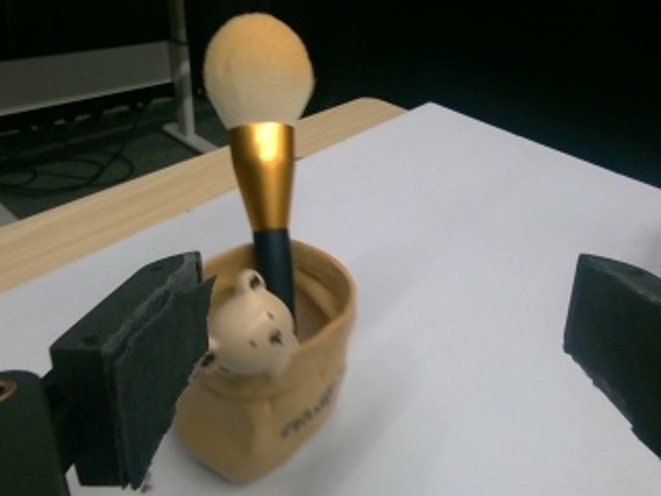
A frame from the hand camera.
- more distant: the spot at pixel <15, 156> or the spot at pixel <445, 197>: the spot at pixel <15, 156>
- depth margin the spot at pixel <222, 131> over the spot at pixel <445, 422>: 176.8 cm
- the spot at pixel <401, 145> depth: 49.8 cm
